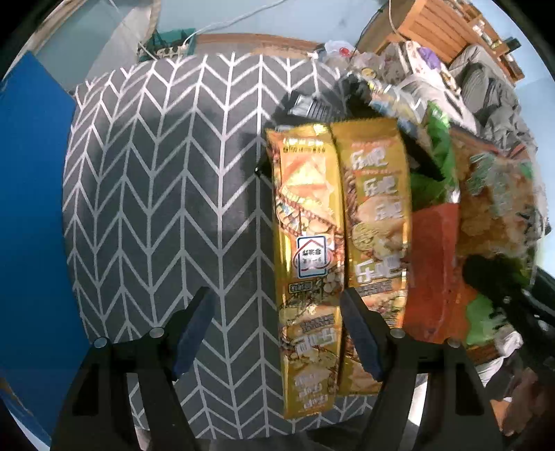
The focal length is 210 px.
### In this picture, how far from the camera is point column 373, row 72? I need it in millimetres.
Roughly 713 millimeters.

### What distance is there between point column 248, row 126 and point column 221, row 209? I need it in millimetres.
Close to 69 millimeters.

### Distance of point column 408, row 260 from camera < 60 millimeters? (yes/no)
no

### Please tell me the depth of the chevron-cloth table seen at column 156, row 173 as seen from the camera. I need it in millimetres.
Roughly 137 millimeters from the viewpoint.

